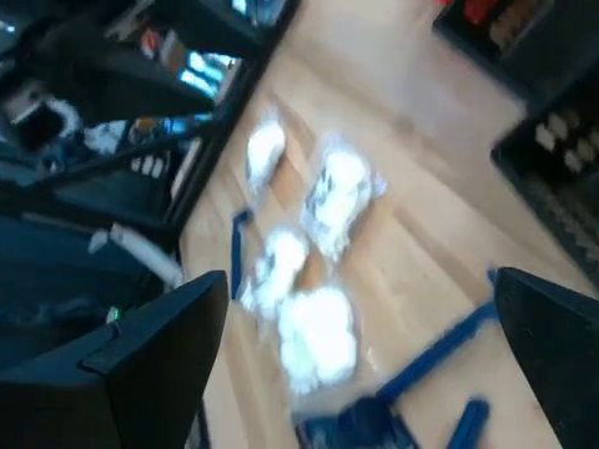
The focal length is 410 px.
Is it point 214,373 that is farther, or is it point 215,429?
point 214,373

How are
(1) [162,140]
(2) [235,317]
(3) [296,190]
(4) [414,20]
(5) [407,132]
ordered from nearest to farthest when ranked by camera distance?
(5) [407,132]
(4) [414,20]
(3) [296,190]
(2) [235,317]
(1) [162,140]

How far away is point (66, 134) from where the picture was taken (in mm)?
239

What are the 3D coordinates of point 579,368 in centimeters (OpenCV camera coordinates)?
(5.3, 2.8, 7.3)

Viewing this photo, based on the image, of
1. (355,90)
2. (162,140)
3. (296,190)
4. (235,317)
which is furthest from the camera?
(162,140)

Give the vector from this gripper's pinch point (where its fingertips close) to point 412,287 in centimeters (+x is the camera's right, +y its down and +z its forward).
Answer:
(5.7, 2.5, 16.4)

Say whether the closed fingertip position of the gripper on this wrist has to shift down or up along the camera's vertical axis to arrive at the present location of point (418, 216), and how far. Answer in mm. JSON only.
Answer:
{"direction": "up", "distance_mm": 24}

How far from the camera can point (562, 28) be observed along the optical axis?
227mm

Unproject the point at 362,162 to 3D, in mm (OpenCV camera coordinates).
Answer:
(53, -52, 338)

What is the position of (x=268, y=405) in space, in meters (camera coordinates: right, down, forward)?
(-0.027, 0.164, 0.372)

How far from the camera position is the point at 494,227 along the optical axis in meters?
0.232

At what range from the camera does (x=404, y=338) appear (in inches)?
10.44

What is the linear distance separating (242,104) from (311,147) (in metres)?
0.253

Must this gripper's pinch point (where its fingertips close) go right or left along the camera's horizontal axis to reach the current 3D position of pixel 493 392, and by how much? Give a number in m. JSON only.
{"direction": "right", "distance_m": 0.083}

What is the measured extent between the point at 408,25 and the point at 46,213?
0.585 m

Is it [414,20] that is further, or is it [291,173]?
[291,173]

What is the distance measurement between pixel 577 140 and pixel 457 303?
0.112 m

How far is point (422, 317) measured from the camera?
10.16 inches

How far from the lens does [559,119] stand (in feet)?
0.557

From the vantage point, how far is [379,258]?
306 millimetres

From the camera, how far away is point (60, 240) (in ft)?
10.079

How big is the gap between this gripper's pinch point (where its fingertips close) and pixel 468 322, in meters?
0.130

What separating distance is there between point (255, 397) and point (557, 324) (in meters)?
0.359

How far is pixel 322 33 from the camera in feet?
1.641

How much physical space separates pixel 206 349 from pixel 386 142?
279 millimetres

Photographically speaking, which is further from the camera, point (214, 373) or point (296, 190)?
point (214, 373)

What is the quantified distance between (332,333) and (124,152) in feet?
1.576
